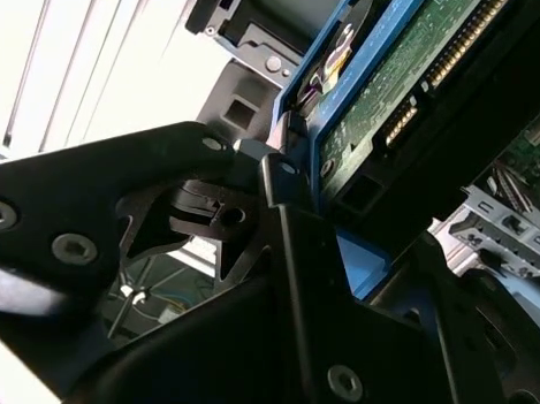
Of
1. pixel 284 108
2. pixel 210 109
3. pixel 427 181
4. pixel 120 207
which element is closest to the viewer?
pixel 120 207

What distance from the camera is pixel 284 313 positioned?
0.077 m

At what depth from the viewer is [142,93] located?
0.485m

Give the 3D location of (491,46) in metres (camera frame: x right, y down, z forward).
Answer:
(0.047, -0.033, 0.093)

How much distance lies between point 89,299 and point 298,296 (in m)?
0.033

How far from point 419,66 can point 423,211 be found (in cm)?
3.7

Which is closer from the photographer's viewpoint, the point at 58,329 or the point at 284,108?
the point at 58,329

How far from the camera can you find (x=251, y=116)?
449 mm

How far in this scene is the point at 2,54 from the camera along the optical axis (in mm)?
482

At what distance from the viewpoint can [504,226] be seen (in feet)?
1.033

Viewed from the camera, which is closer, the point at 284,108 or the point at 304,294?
the point at 304,294

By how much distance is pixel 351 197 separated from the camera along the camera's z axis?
120 millimetres

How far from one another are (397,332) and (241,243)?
0.047m

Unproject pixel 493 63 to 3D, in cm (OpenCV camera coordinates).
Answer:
(4.8, -3.0, 9.5)

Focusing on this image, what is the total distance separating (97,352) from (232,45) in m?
0.233

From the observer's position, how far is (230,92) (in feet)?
1.519

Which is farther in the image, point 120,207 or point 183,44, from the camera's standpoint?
point 183,44

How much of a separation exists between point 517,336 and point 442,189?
4.1cm

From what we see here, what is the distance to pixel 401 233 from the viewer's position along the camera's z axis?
121 millimetres

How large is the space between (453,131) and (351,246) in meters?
0.039

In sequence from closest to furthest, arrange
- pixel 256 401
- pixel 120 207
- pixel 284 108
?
pixel 256 401 < pixel 120 207 < pixel 284 108

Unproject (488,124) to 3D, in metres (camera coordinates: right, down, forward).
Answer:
(0.050, -0.018, 0.102)

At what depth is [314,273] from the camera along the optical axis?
8.4 cm
